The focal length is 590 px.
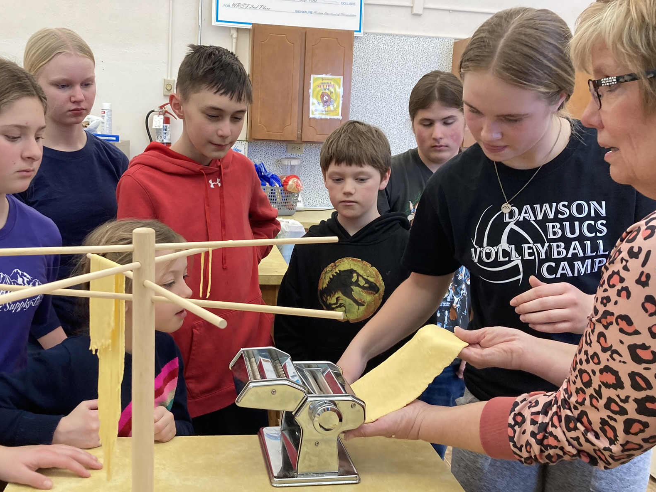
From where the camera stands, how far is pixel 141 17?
4.17 metres

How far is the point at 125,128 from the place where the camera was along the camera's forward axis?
4266 millimetres

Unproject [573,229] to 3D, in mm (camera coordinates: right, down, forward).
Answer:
(468, -32, 1166)

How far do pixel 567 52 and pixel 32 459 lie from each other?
44.7 inches

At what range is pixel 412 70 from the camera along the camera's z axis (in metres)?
4.59

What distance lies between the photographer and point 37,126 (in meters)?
1.26

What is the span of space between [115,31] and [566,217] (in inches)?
153

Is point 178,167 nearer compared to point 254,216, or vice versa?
point 178,167

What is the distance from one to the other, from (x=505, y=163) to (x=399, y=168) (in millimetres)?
1183

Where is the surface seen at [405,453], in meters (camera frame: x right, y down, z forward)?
(0.14, 0.37, 1.06)

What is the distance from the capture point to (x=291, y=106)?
13.4 feet

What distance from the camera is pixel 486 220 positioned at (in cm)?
122

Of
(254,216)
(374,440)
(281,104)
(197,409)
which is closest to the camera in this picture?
(374,440)

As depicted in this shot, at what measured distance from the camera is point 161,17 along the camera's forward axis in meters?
4.19

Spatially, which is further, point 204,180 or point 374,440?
point 204,180

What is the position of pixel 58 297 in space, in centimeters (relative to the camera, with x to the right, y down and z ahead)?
(-78, 15, 169)

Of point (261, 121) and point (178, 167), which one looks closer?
point (178, 167)

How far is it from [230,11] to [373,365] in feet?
10.8

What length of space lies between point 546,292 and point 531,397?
0.75 feet

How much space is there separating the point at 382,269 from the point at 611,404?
1062 mm

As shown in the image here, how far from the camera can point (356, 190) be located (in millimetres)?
1781

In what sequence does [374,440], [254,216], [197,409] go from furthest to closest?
1. [254,216]
2. [197,409]
3. [374,440]

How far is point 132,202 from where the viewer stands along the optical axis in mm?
1585
